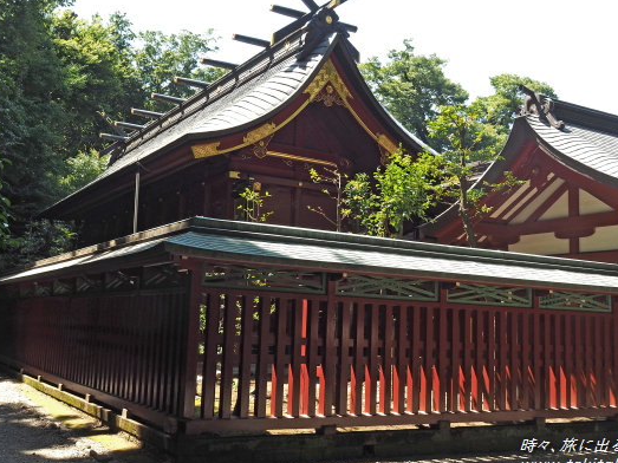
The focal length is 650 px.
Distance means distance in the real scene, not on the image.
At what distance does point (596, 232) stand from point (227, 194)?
6.37m

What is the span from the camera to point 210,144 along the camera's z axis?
11.5 meters

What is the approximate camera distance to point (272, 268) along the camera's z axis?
6606mm

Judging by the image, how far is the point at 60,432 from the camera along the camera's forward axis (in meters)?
7.63

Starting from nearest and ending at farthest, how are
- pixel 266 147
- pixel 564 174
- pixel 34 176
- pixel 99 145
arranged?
pixel 564 174 < pixel 266 147 < pixel 34 176 < pixel 99 145

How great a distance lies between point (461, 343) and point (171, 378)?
135 inches

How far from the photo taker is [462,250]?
26.8 feet

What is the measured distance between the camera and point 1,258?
21086 mm

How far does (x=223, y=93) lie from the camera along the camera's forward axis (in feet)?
56.4

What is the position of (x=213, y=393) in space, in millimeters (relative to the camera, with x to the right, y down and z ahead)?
(-894, 1514, 6087)

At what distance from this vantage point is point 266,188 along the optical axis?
41.9ft

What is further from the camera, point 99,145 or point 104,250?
point 99,145

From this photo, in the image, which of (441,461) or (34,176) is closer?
(441,461)

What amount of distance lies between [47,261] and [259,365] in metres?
8.20

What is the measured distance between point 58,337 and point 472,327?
6645 millimetres

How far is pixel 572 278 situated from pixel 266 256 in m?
4.41

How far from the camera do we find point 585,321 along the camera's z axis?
8.76m

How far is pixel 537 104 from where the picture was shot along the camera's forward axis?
12.0 meters

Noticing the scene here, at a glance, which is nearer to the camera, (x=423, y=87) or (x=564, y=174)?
(x=564, y=174)

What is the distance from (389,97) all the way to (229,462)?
126 ft

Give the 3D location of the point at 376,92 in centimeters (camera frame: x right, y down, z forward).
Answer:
(442, -914, 4314)

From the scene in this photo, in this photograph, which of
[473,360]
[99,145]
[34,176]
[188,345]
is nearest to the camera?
[188,345]

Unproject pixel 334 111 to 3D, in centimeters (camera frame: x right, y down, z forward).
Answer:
(54, -250, 1364)
